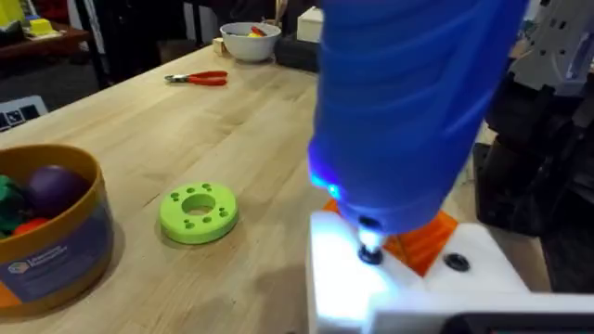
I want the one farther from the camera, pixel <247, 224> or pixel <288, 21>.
Between pixel <247, 224> and pixel <288, 21>, the more distant from the lens is pixel <288, 21>.

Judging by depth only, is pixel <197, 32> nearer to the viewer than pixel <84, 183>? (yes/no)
No.

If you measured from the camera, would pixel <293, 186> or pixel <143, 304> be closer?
Of the two, pixel <293, 186> and pixel <143, 304>, the one nearest the camera is pixel <143, 304>.

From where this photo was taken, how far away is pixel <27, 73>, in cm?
The camera's distance to pixel <27, 73> comes out to 303.4 cm.

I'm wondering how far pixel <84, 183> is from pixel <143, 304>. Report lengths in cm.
Pixel <143, 304> and pixel <84, 183> are 13.0 cm apart.

